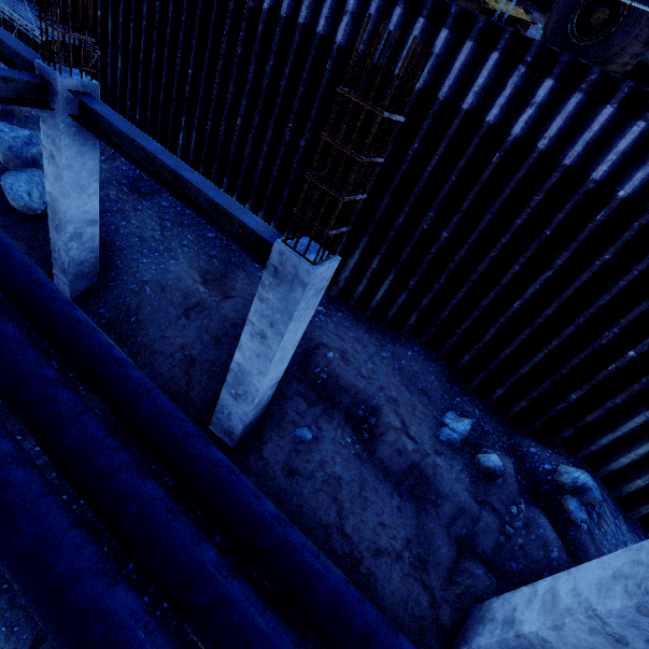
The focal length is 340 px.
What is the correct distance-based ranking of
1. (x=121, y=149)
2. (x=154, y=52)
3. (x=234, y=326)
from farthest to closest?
(x=154, y=52), (x=234, y=326), (x=121, y=149)

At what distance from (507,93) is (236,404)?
6.95 m

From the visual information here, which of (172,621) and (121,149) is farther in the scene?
(121,149)

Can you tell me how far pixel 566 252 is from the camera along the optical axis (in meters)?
6.22

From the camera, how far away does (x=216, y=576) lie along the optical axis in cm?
383

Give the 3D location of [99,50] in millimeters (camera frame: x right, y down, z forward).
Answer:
(-6871, -8376, 10389)

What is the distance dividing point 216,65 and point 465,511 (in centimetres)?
1152

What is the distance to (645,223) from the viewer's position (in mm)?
5542

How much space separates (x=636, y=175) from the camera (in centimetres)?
539

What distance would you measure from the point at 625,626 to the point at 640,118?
6.55 metres

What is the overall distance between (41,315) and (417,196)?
7.12 m

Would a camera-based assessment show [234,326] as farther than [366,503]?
Yes

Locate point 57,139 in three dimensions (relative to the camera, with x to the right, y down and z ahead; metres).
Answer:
(-4.36, -3.02, 5.58)

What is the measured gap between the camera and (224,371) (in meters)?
7.00

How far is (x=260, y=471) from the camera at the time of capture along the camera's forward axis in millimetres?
5959

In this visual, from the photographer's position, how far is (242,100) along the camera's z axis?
337 inches

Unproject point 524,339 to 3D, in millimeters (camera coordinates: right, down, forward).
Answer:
(4149, 315, 7153)

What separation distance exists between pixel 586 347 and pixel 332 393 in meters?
4.98

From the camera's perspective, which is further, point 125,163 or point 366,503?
point 125,163

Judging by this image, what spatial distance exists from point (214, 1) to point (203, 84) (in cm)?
172

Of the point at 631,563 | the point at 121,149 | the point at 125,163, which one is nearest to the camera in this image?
the point at 631,563

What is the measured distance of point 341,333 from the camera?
810 centimetres

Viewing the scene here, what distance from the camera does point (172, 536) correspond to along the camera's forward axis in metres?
3.92
